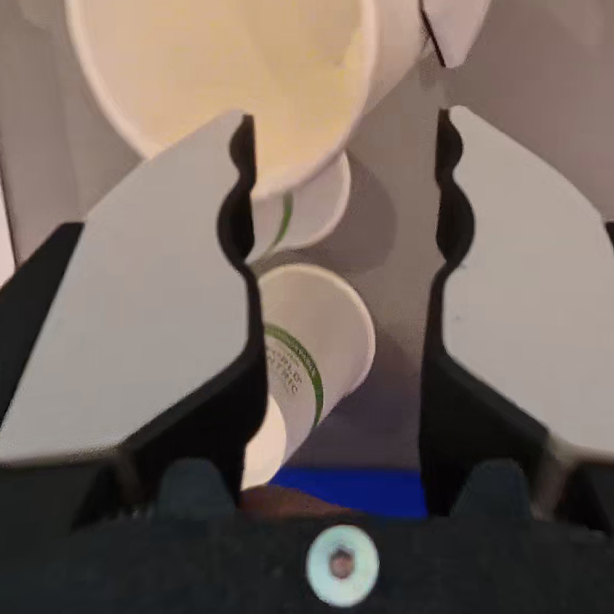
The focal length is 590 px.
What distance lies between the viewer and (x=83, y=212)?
42.1cm

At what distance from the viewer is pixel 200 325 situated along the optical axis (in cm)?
7.9

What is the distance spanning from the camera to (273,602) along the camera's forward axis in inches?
2.16

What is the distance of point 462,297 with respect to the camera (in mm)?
80

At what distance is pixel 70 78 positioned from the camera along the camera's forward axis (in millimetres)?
387

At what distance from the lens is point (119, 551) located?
5.8 cm

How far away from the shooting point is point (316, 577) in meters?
0.057

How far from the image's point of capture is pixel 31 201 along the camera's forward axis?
43.5 centimetres
